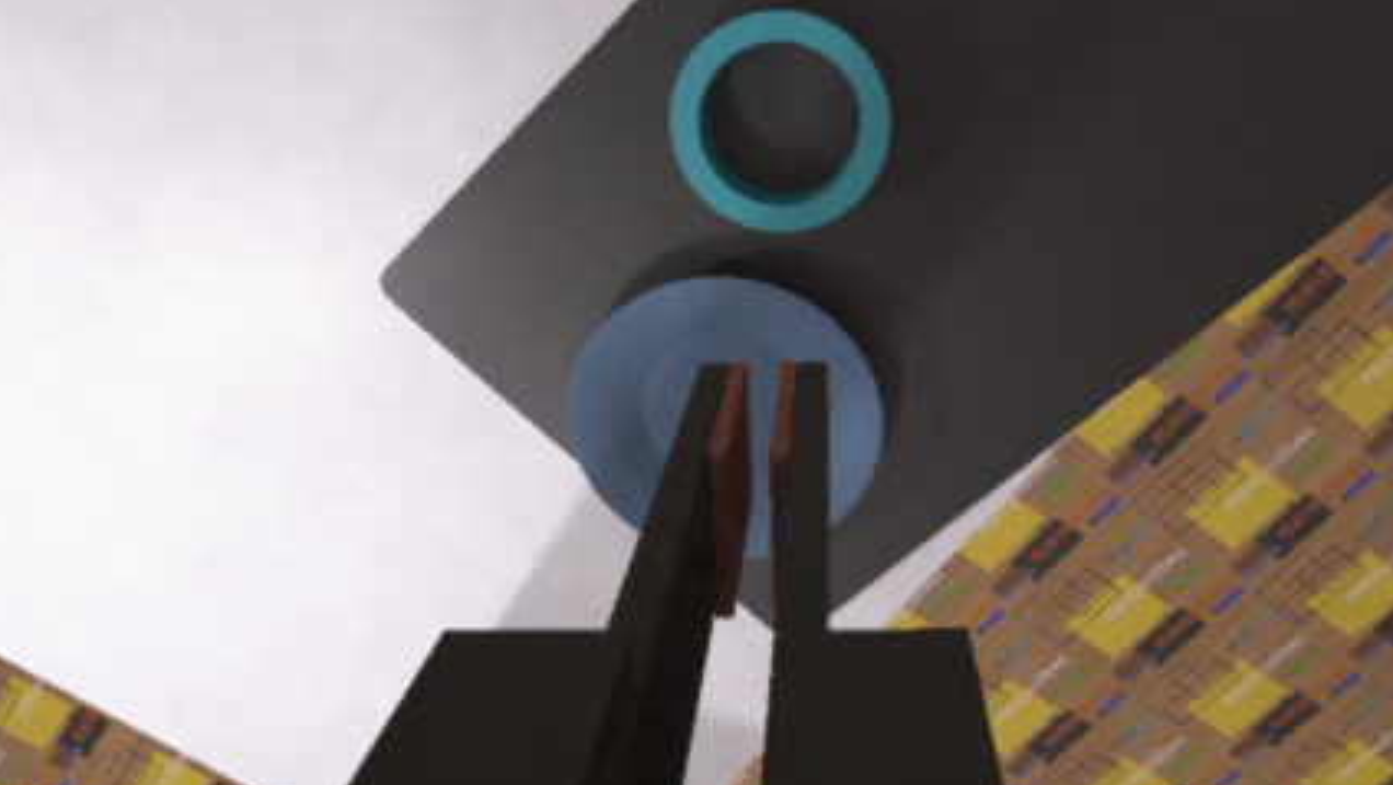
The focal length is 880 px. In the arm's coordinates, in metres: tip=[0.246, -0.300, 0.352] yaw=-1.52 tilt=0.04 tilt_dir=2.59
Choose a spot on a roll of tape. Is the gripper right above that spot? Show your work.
Roll of tape: pixel (734, 188)
Spot straight below the gripper: (821, 125)
Offset right in the image: about -0.041 m
Offset up in the image: about -0.027 m
Image right, in the arm's axes = (cos(yaw), sin(yaw)) = (cos(-1.52), sin(-1.52)) = (0.051, -0.999)
Image up, in the arm's axes = (-sin(yaw), cos(yaw)) = (0.999, 0.051)
Move = offset right * image right + offset up * image up = -0.041 * (0.051, -0.999) + (-0.027) * (0.999, 0.051) = (-0.029, 0.040) m
Goal = tip + move = (0.246, -0.300) + (-0.029, 0.040) = (0.217, -0.260) m
Length of the move = sqrt((-0.029)^2 + 0.040^2) = 0.049 m
Lined up (within 0.02 m)? 0.049 >= 0.02, so no
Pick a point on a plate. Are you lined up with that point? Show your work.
Plate: pixel (658, 372)
Spot straight below the gripper: (821, 125)
Offset right in the image: about -0.089 m
Offset up in the image: about -0.131 m
Image right, in the arm's axes = (cos(yaw), sin(yaw)) = (cos(-1.52), sin(-1.52)) = (0.051, -0.999)
Image up, in the arm's axes = (-sin(yaw), cos(yaw)) = (0.999, 0.051)
Move = offset right * image right + offset up * image up = -0.089 * (0.051, -0.999) + (-0.131) * (0.999, 0.051) = (-0.135, 0.082) m
Goal = tip + move = (0.246, -0.300) + (-0.135, 0.082) = (0.111, -0.218) m
Length of the move = sqrt((-0.135)^2 + 0.082^2) = 0.158 m
Lined up (within 0.02 m)? 0.158 >= 0.02, so no
